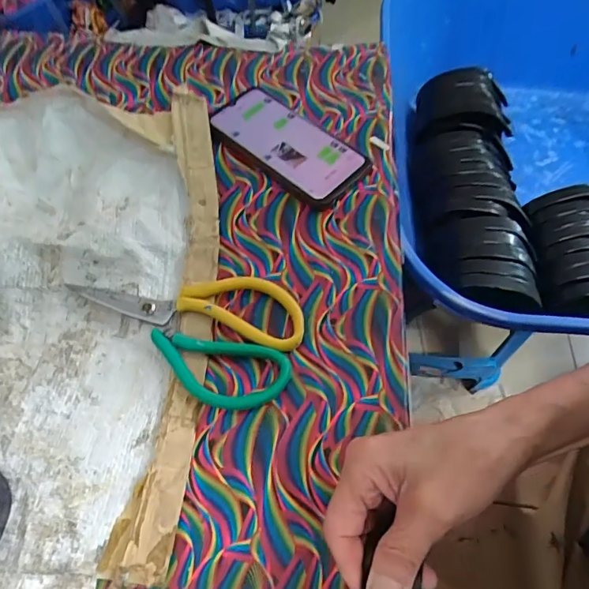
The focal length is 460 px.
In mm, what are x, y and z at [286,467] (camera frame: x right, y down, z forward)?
(-5, 120, 317)

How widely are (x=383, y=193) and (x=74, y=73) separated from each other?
1.246 ft

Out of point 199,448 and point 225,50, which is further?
point 225,50

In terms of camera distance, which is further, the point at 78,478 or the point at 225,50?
the point at 225,50

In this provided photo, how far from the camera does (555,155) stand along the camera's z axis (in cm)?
77.6

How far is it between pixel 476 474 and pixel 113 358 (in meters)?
0.265

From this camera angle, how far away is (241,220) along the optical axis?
0.416m

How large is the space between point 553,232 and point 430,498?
1.518 feet

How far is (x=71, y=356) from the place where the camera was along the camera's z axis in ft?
1.145

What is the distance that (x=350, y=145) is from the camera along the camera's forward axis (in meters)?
0.452

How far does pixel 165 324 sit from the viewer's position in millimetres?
357

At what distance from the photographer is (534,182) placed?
2.441 ft

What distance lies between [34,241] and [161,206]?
108mm

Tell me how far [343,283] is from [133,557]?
0.799ft

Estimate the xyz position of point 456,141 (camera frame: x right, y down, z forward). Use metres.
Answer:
(0.232, -0.218, 0.654)

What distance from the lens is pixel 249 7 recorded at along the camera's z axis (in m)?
1.589

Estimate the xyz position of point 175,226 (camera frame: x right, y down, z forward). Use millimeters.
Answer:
(-106, -60, 407)

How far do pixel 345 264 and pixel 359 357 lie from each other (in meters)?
0.085

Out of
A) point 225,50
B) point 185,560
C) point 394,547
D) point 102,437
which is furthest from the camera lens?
point 225,50

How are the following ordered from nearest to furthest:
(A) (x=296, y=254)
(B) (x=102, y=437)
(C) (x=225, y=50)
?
(B) (x=102, y=437)
(A) (x=296, y=254)
(C) (x=225, y=50)

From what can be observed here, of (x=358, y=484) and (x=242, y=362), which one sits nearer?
(x=358, y=484)

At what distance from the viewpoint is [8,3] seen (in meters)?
1.506

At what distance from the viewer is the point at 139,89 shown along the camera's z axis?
50.7 cm
